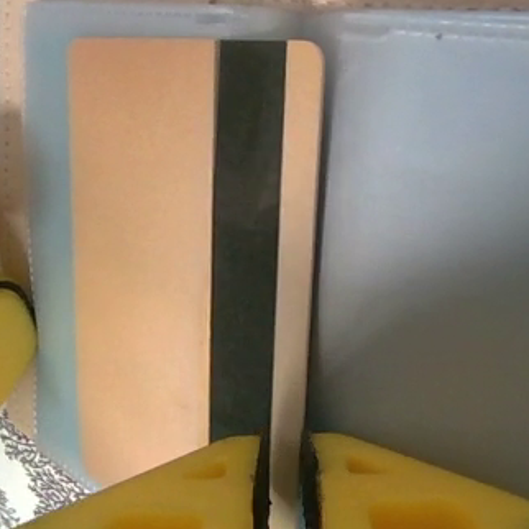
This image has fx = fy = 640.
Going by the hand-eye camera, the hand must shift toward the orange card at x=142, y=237 up.
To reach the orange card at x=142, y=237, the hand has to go left.
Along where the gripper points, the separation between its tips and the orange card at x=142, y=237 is 2.6cm.
